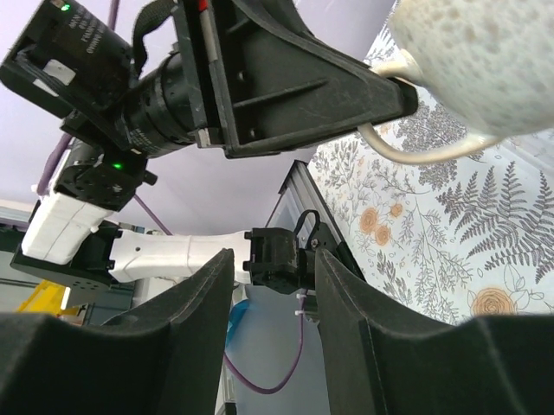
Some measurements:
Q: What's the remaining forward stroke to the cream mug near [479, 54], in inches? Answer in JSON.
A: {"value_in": 1.4}
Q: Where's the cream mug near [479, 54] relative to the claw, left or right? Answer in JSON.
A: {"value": "right"}
